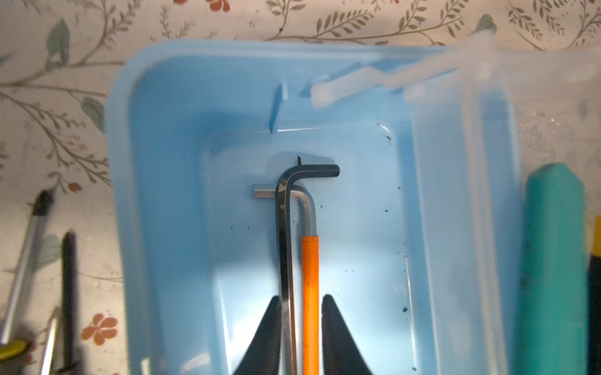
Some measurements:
camera depth of the hex keys located at <309, 259>: 13.6 centimeters
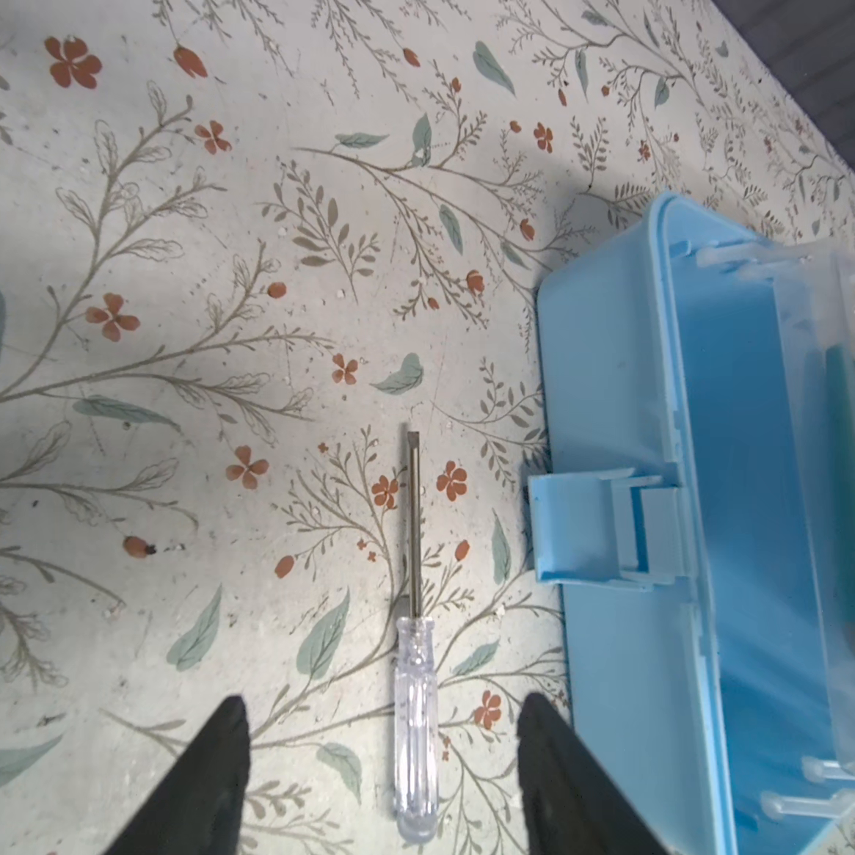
camera depth of the light-blue tool box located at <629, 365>: 21.2 centimeters
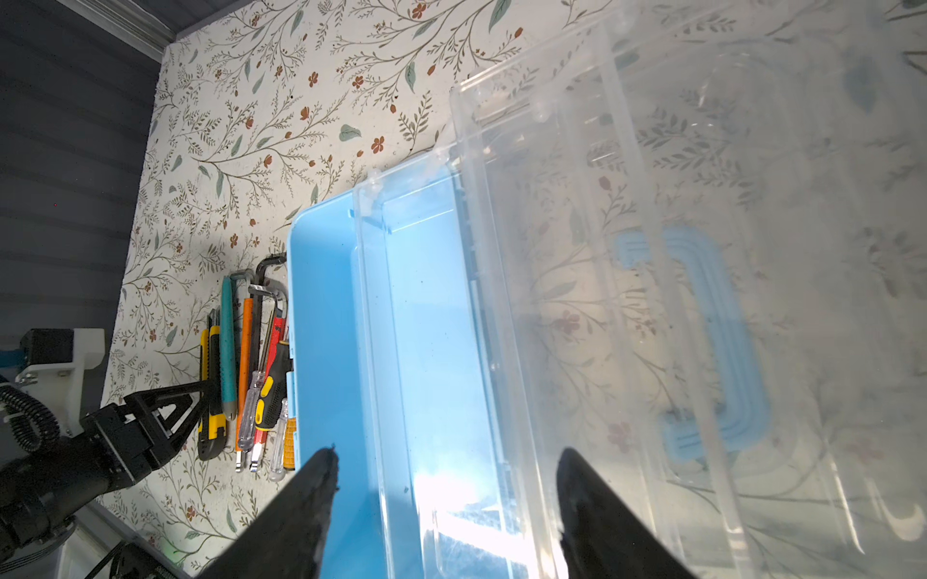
camera depth of the blue handle located at <736, 356>: 19.1 centimeters
